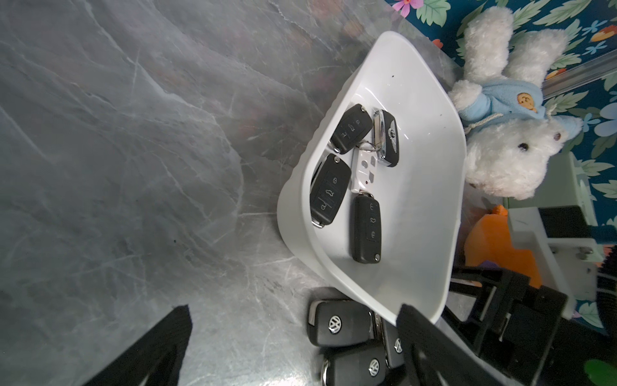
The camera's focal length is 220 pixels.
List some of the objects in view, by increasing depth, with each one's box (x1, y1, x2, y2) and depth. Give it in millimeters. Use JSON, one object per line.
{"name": "black car key", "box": [308, 300, 374, 347], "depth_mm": 180}
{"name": "black car key", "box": [322, 341, 386, 386], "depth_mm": 190}
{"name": "black car key", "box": [309, 154, 351, 227], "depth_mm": 197}
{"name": "black car key", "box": [375, 315, 404, 369], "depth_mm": 210}
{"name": "black car key", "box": [352, 191, 381, 263], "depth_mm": 211}
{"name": "black car key", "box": [330, 104, 373, 154], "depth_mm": 232}
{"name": "white key fob", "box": [351, 148, 377, 193], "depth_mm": 240}
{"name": "white plastic bin", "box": [277, 32, 466, 324], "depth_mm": 254}
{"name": "black car key", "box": [373, 110, 400, 167], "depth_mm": 256}
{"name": "white teddy bear", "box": [448, 7, 582, 199], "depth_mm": 332}

